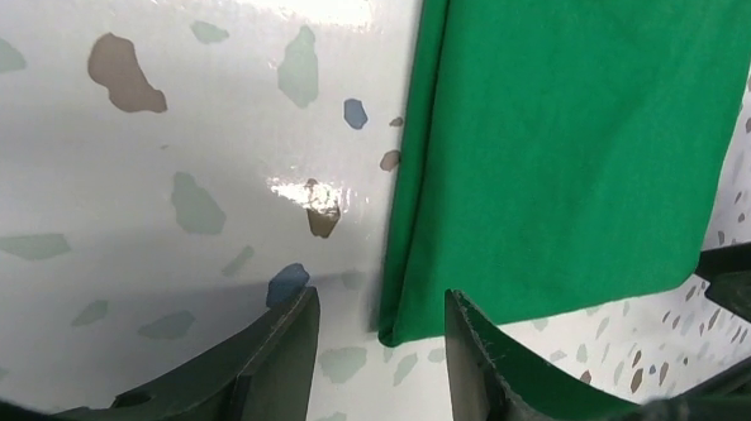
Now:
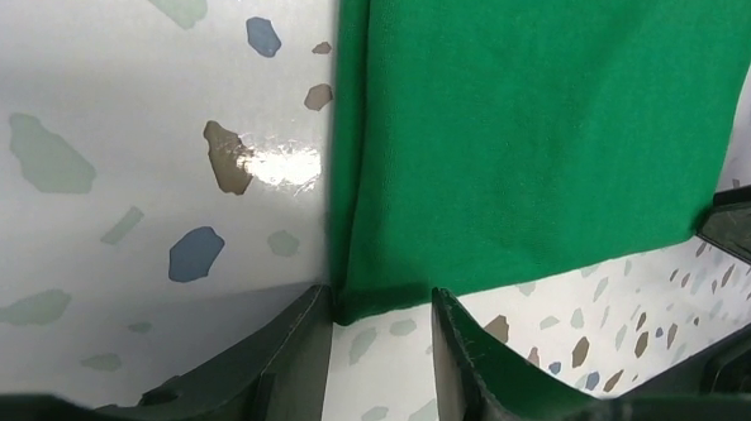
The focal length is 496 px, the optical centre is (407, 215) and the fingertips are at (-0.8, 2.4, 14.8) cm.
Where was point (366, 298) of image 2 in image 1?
[414, 325]
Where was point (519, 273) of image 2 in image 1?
[536, 310]
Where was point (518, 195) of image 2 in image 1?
[539, 242]
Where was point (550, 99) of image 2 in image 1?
[568, 163]
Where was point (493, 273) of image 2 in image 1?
[515, 309]
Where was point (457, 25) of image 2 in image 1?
[500, 104]
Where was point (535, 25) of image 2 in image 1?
[558, 103]
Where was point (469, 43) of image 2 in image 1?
[508, 117]
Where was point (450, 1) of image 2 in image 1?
[495, 87]
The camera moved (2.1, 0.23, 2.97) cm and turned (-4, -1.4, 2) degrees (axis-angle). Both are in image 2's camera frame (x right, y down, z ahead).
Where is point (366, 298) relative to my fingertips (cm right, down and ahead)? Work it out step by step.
In image 1: (414, 325)
Lens distortion: small
Corrected for the turn = (414, 325) rotated by (4, 1.4, -2) degrees = (429, 289)
Disparity in x = 429 - 366 = 63 px
Pixels from centre = 429 - 407 = 22 px
Depth = (focal length * move right - pixels from centre * move ahead) / disparity = (496 * 2.1 - 22 * 2.97) / 63 = (1041.6 - 65.34) / 63 = 976.26 / 63 = 15.5 cm
Right of the camera = (x - centre x) * depth / focal length = (366 - 407) * 15.5 / 496 = -1.3 cm
Down from the camera = (y - centre y) * depth / focal length = (298 - 215) * 15.5 / 496 = 2.6 cm
From the fingertips = (right, down, depth) - fingertips = (-1.3, 2.6, 15.5) - (-0.8, 2.4, 14.8) = (-0.5, 0.2, 0.7) cm
Between the fingers? yes
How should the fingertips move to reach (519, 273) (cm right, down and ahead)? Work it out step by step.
In image 1: (536, 310)
Lens distortion: small
Corrected for the turn = (536, 310) rotated by (4, 1.4, -2) degrees = (550, 270)
Disparity in x = 550 - 519 = 31 px
Pixels from centre = 550 - 407 = 143 px
Depth = (focal length * move right - pixels from centre * move ahead) / disparity = (496 * 2.1 - 143 * 2.97) / 31 = (1041.6 - 424.71) / 31 = 616.89 / 31 = 19.9 cm
Right of the camera = (x - centre x) * depth / focal length = (519 - 407) * 19.9 / 496 = 4.5 cm
Down from the camera = (y - centre y) * depth / focal length = (273 - 215) * 19.9 / 496 = 2.3 cm
From the fingertips = (right, down, depth) - fingertips = (4.5, 2.3, 19.9) - (-0.8, 2.4, 14.8) = (5.3, -0.1, 5.1) cm
Between the fingers? no
